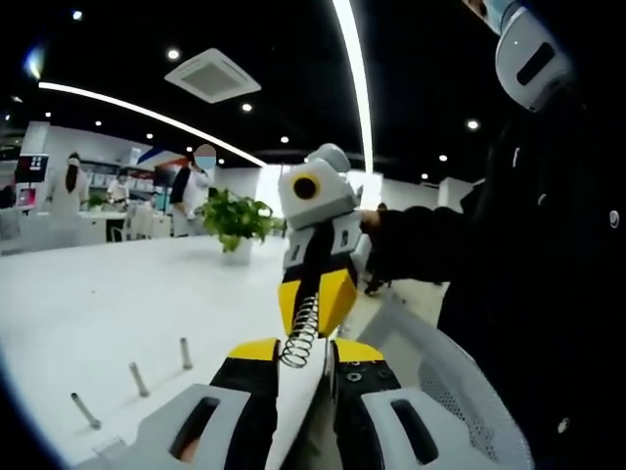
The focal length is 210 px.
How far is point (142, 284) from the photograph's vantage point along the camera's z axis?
1.529 feet

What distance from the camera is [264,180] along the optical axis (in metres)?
5.255

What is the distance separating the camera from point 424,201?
4732 mm

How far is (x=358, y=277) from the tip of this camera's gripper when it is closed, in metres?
0.064

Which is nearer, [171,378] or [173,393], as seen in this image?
[173,393]

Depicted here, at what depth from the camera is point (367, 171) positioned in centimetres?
497.5

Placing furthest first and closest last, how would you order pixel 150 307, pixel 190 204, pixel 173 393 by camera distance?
pixel 190 204 → pixel 150 307 → pixel 173 393

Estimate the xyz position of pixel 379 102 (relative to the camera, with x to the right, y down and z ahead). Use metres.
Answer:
(1.018, -2.084, 2.450)

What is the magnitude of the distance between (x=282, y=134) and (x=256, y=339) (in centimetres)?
460.6

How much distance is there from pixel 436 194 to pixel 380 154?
1.891m

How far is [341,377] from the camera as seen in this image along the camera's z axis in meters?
0.069

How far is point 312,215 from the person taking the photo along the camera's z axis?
0.218 m

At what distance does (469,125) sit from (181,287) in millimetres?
3909

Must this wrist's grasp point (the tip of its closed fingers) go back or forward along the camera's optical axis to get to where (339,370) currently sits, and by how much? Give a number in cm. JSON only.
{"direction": "back", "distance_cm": 4.1}

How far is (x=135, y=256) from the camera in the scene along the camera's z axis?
688mm

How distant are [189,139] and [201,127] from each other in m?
1.077

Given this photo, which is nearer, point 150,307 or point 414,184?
point 150,307

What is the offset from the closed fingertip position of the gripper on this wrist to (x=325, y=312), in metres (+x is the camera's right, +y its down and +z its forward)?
(0.006, -0.015, 0.008)

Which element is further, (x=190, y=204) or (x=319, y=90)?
(x=319, y=90)

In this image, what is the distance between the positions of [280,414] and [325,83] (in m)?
3.190

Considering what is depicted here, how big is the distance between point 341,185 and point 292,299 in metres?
0.118

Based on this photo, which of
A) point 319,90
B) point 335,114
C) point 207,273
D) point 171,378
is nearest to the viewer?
point 171,378

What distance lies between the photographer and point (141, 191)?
3.666 m

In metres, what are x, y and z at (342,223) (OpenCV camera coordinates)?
(0.032, -0.019, 0.202)

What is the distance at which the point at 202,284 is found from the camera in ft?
1.967

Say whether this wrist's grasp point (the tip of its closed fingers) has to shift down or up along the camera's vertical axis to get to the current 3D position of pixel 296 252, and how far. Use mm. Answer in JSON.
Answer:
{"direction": "up", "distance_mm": 49}

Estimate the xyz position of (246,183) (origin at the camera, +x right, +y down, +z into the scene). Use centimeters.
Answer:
(-174.0, -161.6, 534.2)
